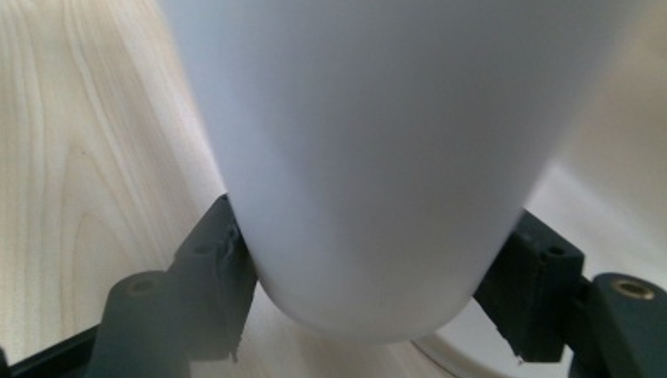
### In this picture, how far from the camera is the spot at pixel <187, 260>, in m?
0.069

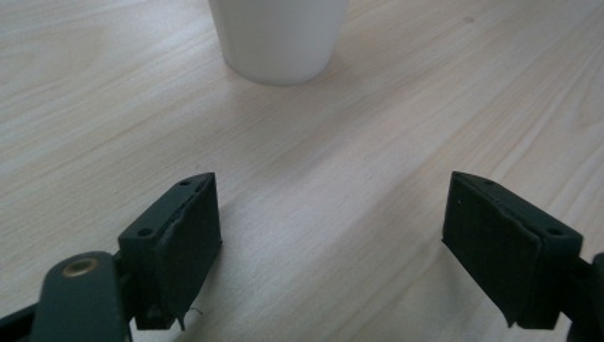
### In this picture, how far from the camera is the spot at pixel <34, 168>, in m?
0.118

